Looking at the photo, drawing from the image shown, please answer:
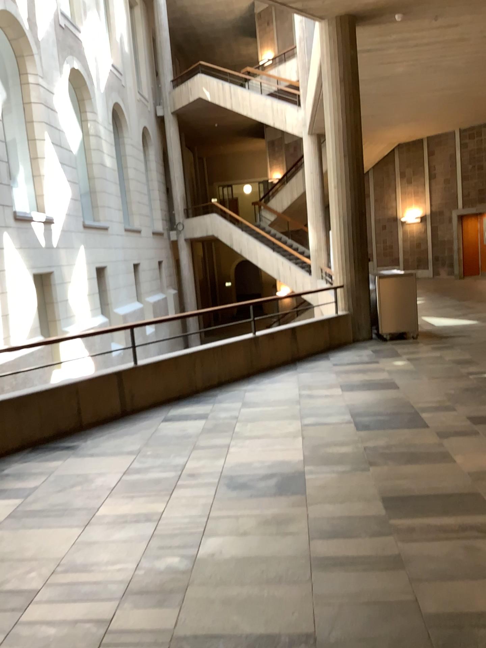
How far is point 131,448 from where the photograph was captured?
4.62 metres

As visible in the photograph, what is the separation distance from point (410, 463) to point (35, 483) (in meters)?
2.74

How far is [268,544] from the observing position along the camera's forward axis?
9.59 feet

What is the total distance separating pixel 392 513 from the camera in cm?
313

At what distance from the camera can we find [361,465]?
12.5 feet

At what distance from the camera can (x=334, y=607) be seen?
2.38m

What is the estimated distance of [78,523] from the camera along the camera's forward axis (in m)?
3.34

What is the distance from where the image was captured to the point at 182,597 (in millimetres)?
2541

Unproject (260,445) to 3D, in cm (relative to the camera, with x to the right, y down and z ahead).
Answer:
(15, 104, 439)

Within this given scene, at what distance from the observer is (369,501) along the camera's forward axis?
130 inches

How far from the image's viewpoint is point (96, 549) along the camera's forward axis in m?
3.03

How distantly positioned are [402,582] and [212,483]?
1.55 meters

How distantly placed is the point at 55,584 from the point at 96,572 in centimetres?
20

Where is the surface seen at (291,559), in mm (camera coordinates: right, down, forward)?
(251, 1237, 2768)

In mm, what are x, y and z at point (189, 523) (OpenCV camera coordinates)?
(-308, 1224, 3209)
